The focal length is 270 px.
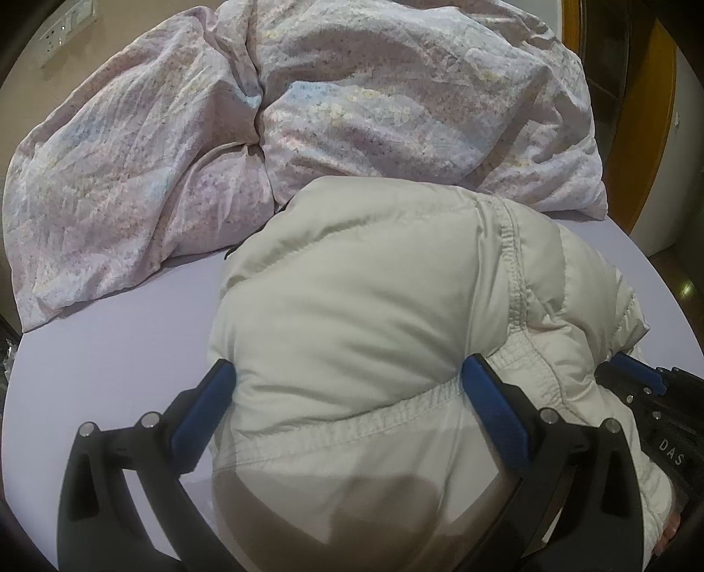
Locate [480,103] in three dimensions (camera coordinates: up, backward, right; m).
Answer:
(0.208, -0.227, 0.147)

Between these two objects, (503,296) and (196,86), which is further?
(196,86)

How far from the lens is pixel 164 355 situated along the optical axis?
17.3cm

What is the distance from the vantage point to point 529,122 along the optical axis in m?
0.254

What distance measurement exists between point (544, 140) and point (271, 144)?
355 millimetres

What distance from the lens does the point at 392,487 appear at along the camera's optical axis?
78mm

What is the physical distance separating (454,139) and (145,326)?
376 millimetres

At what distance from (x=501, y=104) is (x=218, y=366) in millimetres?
358

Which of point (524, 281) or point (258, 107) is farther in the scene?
point (258, 107)

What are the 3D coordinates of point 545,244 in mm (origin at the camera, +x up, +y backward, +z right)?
(23, -116, 104)

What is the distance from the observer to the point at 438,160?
0.265 m

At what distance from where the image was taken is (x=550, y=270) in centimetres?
11.2

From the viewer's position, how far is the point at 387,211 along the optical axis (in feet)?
0.382

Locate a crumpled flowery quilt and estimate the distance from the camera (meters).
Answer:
(396, 101), 0.240 meters

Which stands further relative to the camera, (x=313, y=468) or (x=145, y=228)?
(x=145, y=228)

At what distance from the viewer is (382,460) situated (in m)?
0.084

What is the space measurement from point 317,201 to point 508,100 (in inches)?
11.22

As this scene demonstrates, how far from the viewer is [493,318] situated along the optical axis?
4.31 inches
